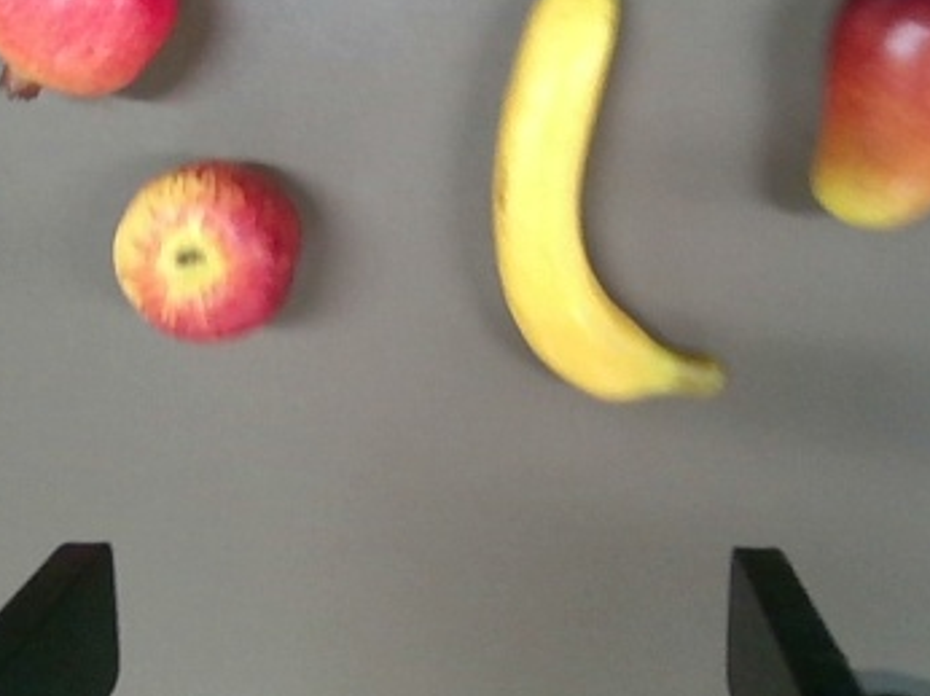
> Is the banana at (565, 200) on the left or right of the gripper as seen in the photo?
Right.
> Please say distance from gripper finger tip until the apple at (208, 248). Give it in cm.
26.5 centimeters.
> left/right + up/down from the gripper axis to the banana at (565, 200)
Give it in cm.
4.2 centimeters to the right, 4.4 centimeters up.
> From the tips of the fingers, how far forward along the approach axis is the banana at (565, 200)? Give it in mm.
262 millimeters.
